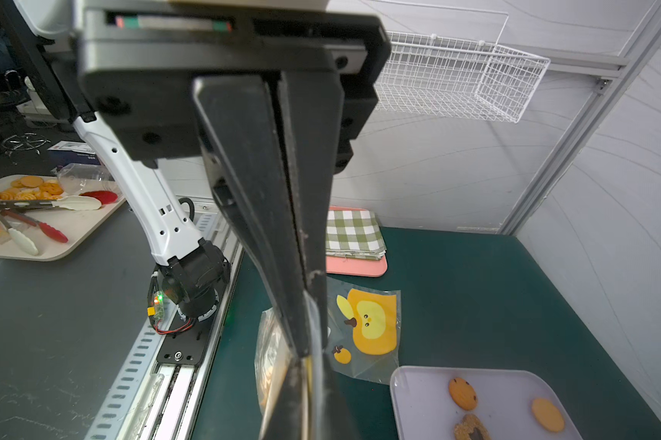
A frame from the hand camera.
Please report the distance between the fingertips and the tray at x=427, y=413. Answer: approximately 41.8cm
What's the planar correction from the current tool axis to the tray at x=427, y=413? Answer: right by 18.5cm, down by 33.3cm
